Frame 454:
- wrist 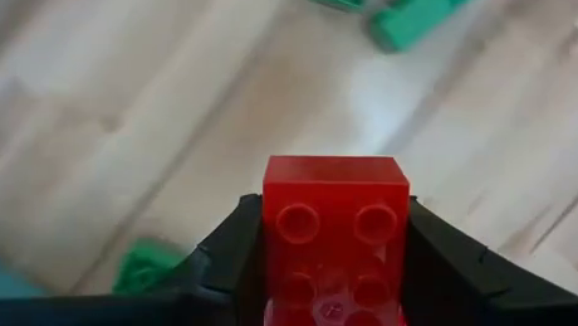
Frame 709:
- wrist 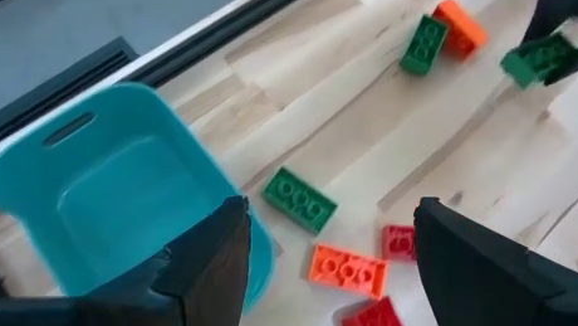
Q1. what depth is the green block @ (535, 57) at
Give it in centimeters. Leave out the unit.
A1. 33.4

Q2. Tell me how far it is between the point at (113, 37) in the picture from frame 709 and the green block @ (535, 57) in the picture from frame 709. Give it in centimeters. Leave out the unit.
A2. 136.0

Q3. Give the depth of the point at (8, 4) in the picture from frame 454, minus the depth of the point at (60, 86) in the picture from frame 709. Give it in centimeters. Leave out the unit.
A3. -49.8

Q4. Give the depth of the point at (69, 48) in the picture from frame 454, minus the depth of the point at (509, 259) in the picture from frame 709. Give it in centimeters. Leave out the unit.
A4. 16.2

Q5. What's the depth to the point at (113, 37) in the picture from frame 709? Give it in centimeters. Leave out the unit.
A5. 137.5

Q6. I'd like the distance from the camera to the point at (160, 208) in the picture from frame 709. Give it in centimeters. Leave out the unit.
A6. 37.6

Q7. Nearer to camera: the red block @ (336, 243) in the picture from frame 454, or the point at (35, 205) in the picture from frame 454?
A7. red block @ (336, 243) in the picture from frame 454

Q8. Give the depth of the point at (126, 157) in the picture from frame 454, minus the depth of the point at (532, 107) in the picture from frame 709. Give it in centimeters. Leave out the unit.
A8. -18.9

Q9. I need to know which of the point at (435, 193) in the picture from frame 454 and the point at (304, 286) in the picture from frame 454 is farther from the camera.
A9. point at (435, 193) in the picture from frame 454

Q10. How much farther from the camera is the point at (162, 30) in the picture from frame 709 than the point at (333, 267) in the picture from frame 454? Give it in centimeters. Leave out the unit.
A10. 130.6

